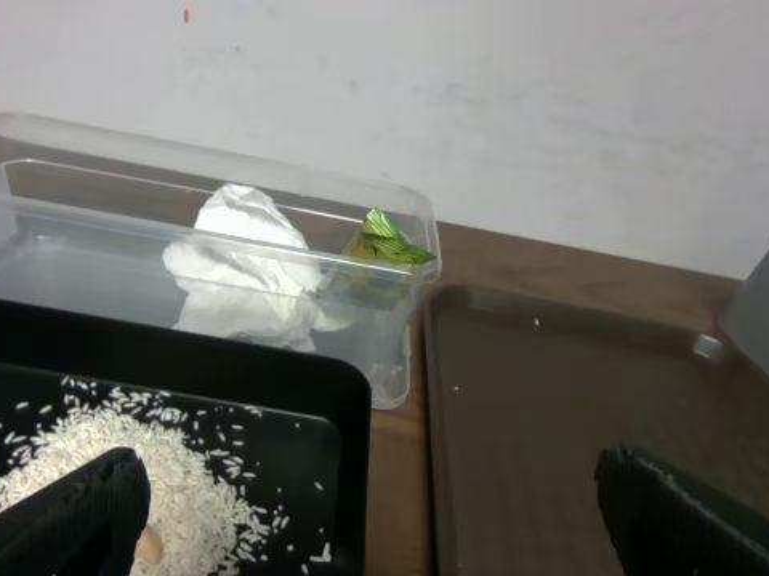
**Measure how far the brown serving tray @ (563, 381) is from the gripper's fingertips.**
Estimated at 34.7 cm.

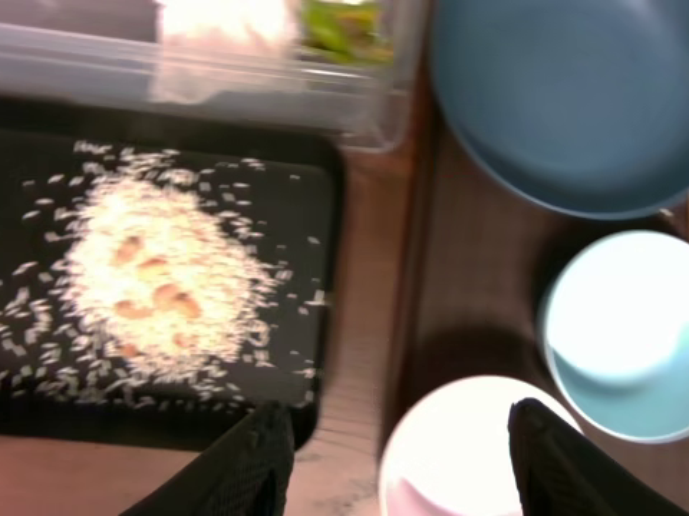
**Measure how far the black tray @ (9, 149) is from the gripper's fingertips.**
Estimated at 34.0 cm.

